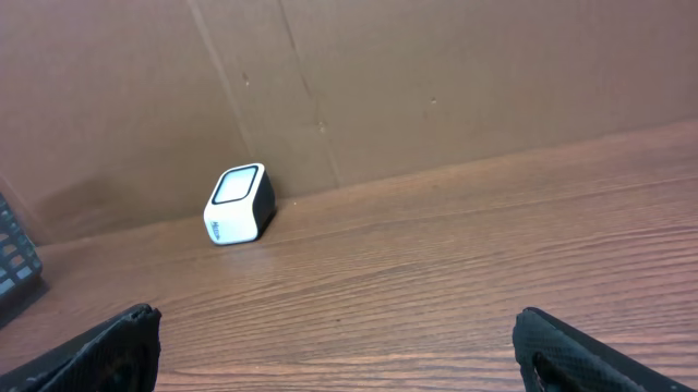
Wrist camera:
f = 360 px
[INFO] the spot at pixel (304, 43) camera range: 0.558 m
[INFO] Euclidean the spot at pixel (16, 110)–the spot at pixel (304, 43): 0.610 m
[INFO] nearer to lens (the spot at pixel (176, 28) / the spot at pixel (299, 281)): the spot at pixel (299, 281)
[INFO] less depth (the spot at pixel (637, 62) vs the spot at pixel (311, 328)): the spot at pixel (311, 328)
[INFO] the spot at pixel (95, 313) ↔ the spot at pixel (176, 28) distance: 0.456 m
[INFO] measured depth of the spot at pixel (95, 313): 0.500 m
[INFO] estimated depth of the spot at pixel (16, 110): 0.698 m
